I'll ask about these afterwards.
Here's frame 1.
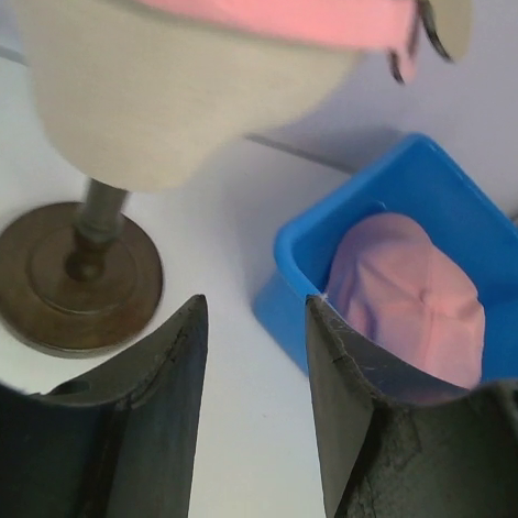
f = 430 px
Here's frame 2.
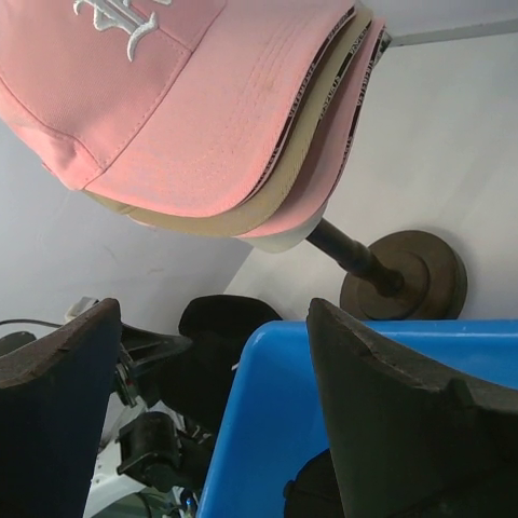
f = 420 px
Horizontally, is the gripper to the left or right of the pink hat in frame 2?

Right

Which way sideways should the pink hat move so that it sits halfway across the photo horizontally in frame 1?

Left

